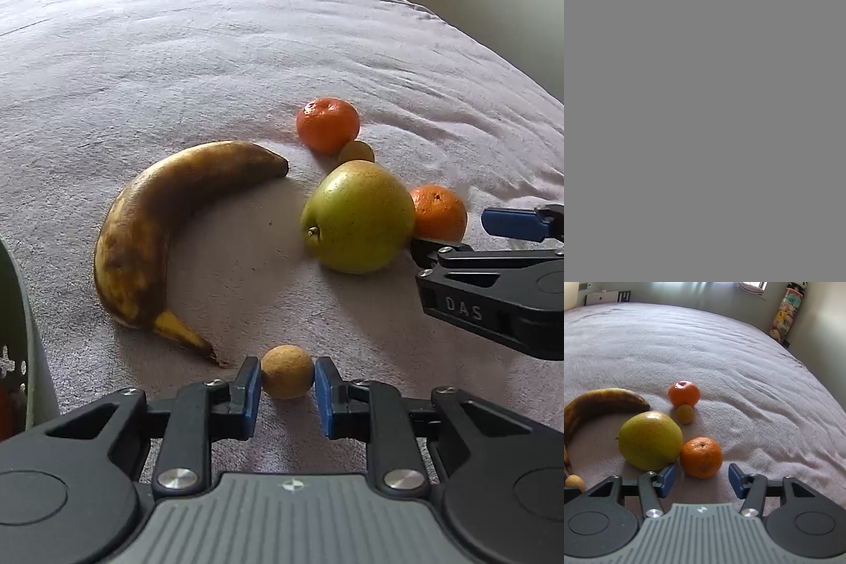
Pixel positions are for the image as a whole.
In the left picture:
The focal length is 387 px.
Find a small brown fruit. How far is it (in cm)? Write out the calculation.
Position in the image: (287, 371)
Edge pixels: (287, 344), (287, 399)
Size in the image = 399 − 344 = 55 px
True size ≈ 2.2 cm
Distance from the camera = focal length × true size / size in the image = 387 × 2.2 / 55 = 15.5 cm
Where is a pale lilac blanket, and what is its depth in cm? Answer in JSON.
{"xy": [135, 59], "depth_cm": 33.6}
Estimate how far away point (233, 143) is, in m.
0.23
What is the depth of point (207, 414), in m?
0.09
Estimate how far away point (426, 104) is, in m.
0.38
